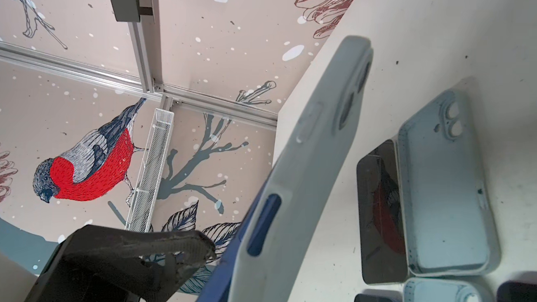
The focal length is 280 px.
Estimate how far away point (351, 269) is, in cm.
35.6
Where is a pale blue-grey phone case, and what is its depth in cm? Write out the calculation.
Pixel: (449, 224)
Opposite edges: (437, 97), (455, 274)
Span in pixels = √((455 - 437)² + (274 - 97)²) = 178 px
Physical span ≈ 15.5 cm
Distance from the camera = focal length · physical span / span in pixels = 280 · 15.5 / 178 = 24.4 cm
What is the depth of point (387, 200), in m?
0.305
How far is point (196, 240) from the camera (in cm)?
13.1
